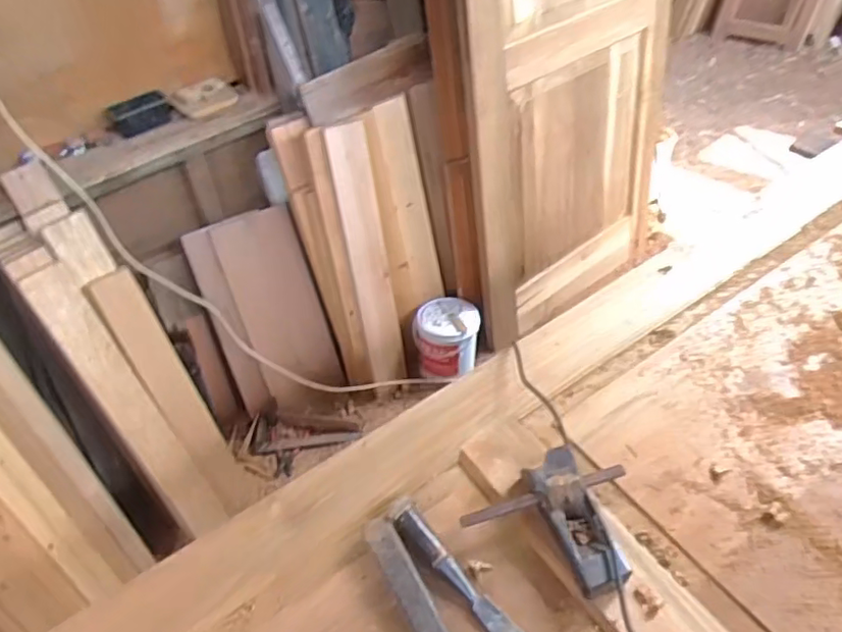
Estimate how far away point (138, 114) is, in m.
1.567
